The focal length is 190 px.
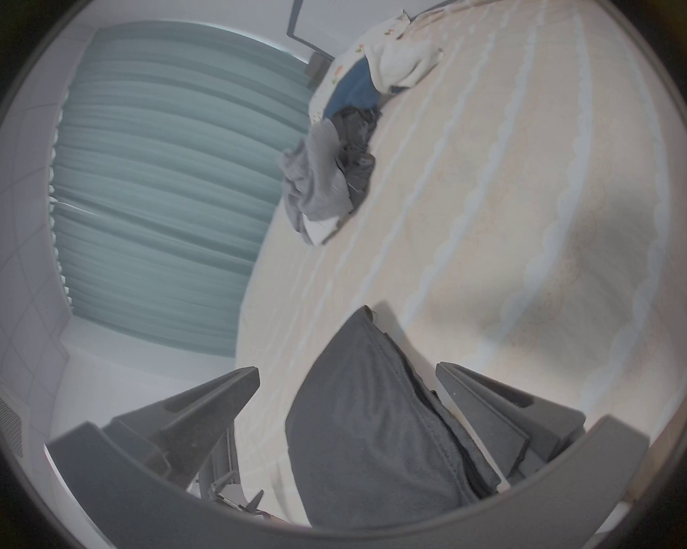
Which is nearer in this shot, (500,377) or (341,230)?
(500,377)

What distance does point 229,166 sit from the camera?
45.20 inches

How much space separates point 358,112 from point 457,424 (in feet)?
1.616

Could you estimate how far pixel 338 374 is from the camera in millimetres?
204

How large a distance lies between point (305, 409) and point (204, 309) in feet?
6.842

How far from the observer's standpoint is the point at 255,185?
1.301 meters

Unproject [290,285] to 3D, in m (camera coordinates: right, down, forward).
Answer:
(-0.143, 0.030, 0.494)

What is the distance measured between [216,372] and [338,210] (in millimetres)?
2752

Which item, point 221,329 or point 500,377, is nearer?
point 500,377

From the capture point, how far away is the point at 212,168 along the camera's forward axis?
3.630 feet

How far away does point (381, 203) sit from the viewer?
0.252 metres

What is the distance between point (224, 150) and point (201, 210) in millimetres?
512

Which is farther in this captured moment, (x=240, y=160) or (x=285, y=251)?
(x=240, y=160)

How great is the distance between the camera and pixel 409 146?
229 mm

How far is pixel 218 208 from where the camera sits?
4.237 feet

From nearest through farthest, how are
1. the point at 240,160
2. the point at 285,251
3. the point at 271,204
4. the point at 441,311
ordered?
the point at 441,311 < the point at 285,251 < the point at 240,160 < the point at 271,204

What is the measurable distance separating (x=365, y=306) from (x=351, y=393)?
9.5cm

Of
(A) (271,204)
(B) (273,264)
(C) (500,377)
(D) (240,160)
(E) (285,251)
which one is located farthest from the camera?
(A) (271,204)

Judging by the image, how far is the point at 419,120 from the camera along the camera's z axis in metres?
0.221

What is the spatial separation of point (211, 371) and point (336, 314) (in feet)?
8.830

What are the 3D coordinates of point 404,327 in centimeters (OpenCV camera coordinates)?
(6.0, 5.2, 17.4)

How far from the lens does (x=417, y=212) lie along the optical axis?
19.5 cm

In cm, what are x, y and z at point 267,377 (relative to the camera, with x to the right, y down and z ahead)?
(-22.0, 29.8, 48.0)
